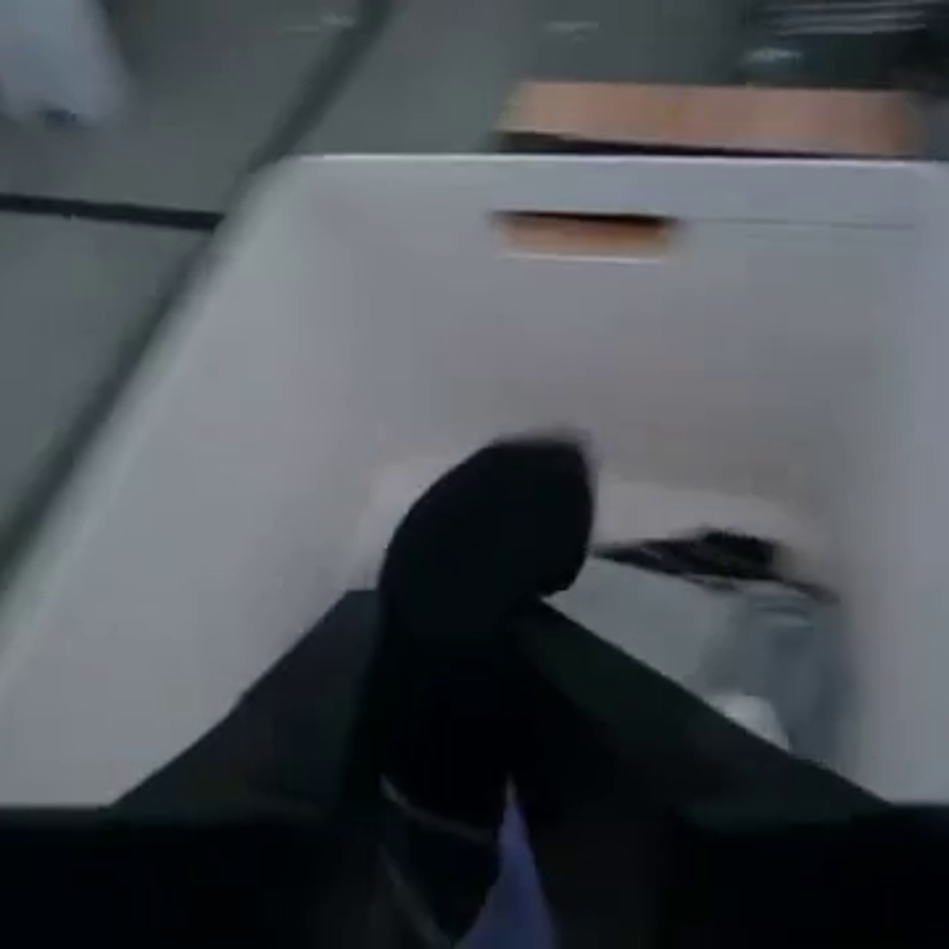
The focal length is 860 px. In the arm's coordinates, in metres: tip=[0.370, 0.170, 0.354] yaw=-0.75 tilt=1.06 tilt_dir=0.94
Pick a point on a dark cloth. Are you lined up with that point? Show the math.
Dark cloth: pixel (475, 620)
Going straight down, the gripper lands at: (452, 631)
Gap right in the image ≈ 0.004 m
Gap up in the image ≈ -0.006 m
Image right, in the arm's axes = (cos(yaw), sin(yaw)) = (cos(-0.75), sin(-0.75)) = (0.732, -0.682)
Image up, in the arm's axes = (-sin(yaw), cos(yaw)) = (0.682, 0.732)
Move = gap right * image right + gap up * image up = 0.004 * (0.732, -0.682) + (-0.006) * (0.682, 0.732) = (-0.001, -0.007) m
Goal = tip + move = (0.370, 0.170) + (-0.001, -0.007) = (0.369, 0.163) m
Distance to move = sqrt((-0.001)^2 + (-0.007)^2) = 0.007 m
Lined up (within 0.02 m)? 0.007 < 0.02, so yes
